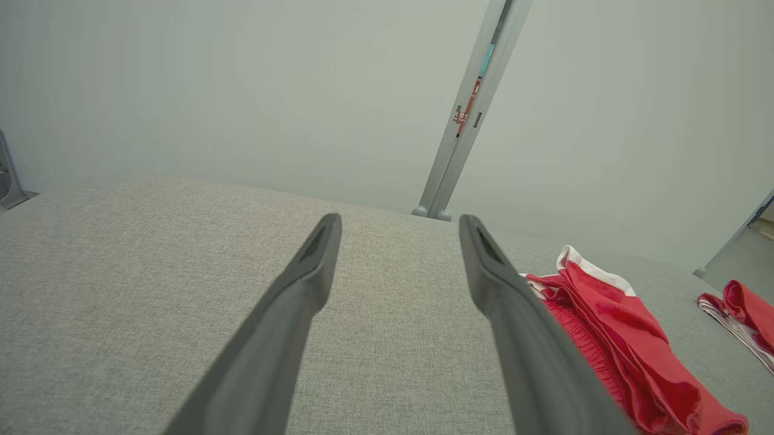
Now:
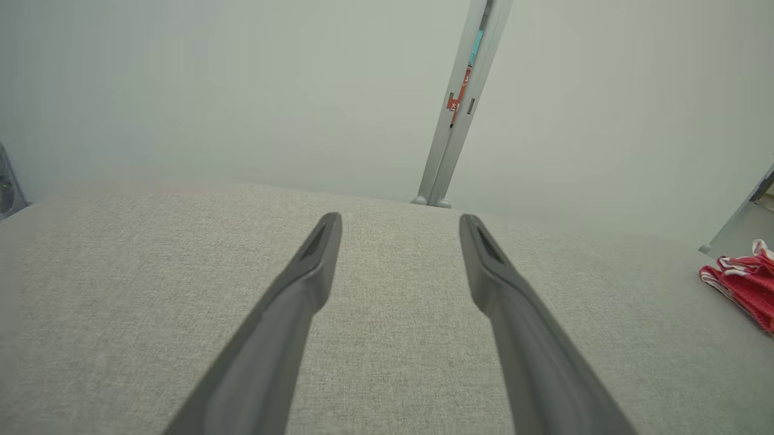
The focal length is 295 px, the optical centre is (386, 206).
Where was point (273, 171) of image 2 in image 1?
[276, 173]
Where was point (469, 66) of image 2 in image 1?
[479, 78]
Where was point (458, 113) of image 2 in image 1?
[465, 125]
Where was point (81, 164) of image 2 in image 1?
[81, 155]
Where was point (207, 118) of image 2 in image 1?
[212, 117]
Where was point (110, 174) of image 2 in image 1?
[110, 167]
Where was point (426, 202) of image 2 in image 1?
[426, 212]
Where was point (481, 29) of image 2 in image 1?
[493, 43]
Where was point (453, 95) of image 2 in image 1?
[461, 108]
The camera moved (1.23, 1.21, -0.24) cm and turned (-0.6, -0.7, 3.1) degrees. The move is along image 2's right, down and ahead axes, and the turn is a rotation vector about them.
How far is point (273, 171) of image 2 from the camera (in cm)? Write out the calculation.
Match in image 1: (276, 173)
Lens distortion: small
Corrected for the turn = (276, 173) rotated by (0.6, 0.7, -3.1) degrees = (278, 176)
Shift in x = 278 - 273 = 5 px, too small to triangulate
Depth by eye ≈ 69.6 cm
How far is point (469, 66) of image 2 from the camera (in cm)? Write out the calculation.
Match in image 1: (479, 78)
Lens distortion: small
Corrected for the turn = (479, 78) rotated by (0.6, 0.7, -3.1) degrees = (476, 69)
Shift in x = 476 - 469 = 7 px, too small to triangulate
Depth by eye ≈ 62.5 cm
